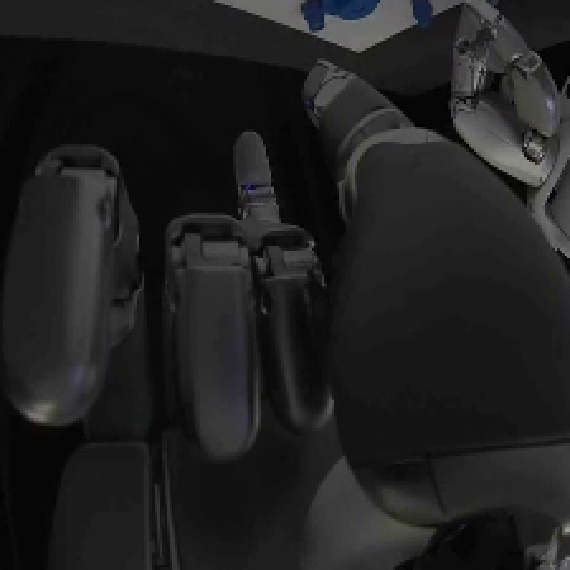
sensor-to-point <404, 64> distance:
50.1 centimeters
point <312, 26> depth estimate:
26.1 centimeters
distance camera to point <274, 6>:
25.5 centimeters
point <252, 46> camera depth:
33.1 centimeters
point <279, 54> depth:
36.6 centimeters
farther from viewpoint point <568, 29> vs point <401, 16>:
point <568, 29>
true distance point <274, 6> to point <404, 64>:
34.4 centimeters
